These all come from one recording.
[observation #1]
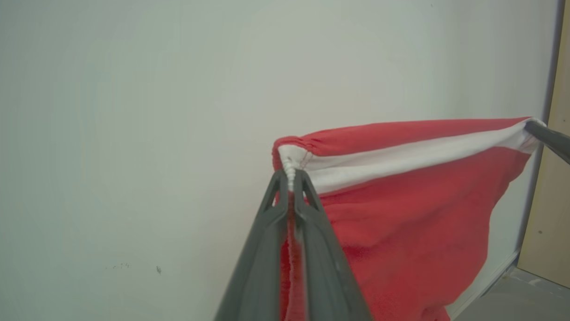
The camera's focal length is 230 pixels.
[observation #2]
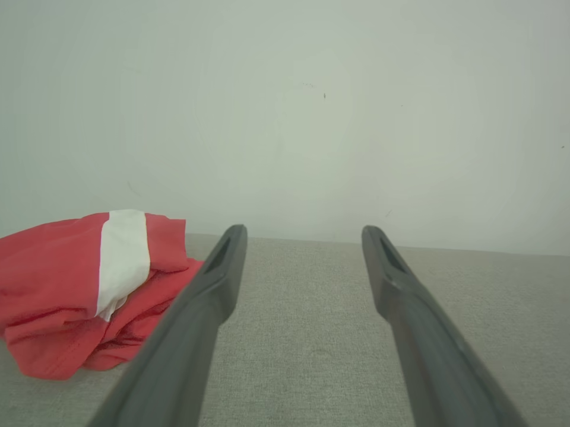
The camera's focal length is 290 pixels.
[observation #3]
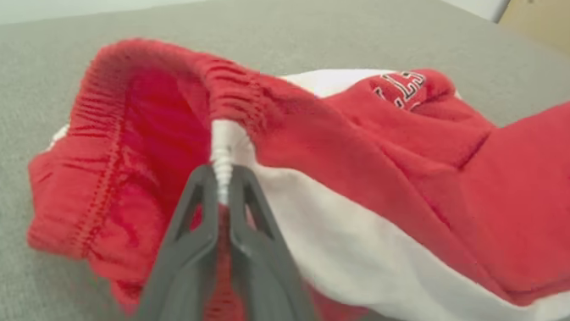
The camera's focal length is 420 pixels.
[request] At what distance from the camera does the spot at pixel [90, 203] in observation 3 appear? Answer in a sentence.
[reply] The depth is 13.9cm.
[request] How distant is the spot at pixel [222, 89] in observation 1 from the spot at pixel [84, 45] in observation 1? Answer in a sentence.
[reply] It comes to 13.0cm.
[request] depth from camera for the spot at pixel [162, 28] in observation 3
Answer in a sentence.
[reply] I'd estimate 36.3cm.
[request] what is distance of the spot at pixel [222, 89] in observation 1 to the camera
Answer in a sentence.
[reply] I'd say 25.6cm.
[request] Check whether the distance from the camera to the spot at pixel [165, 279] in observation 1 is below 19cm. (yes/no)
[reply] no
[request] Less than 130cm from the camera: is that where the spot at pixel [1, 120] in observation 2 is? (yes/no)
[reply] yes
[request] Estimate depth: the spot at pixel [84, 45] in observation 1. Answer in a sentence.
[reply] I'd say 19.2cm.
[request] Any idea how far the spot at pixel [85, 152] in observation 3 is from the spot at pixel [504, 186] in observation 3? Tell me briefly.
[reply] roughly 18.6cm
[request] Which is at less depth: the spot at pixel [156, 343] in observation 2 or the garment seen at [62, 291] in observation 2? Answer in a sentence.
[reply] The spot at pixel [156, 343] in observation 2 is the nearer one.
